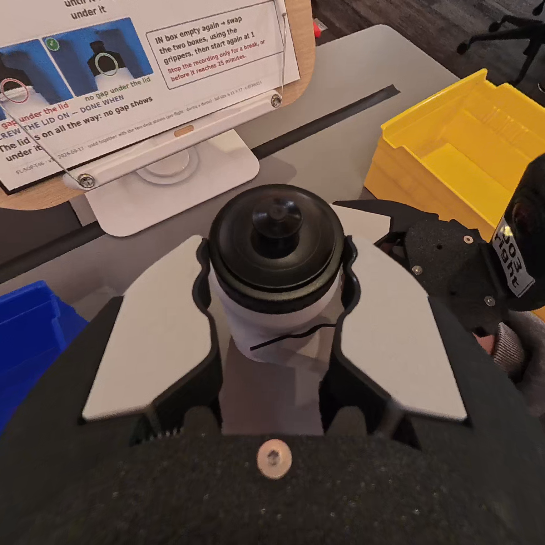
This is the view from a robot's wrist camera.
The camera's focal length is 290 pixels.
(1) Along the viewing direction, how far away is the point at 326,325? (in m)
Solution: 0.16 m
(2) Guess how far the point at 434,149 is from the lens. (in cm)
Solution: 44 cm
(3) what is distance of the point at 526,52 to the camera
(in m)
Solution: 1.58 m
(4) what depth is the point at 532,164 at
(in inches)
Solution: 4 in
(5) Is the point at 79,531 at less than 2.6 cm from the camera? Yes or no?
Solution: no
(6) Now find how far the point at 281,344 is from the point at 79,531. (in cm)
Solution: 12 cm
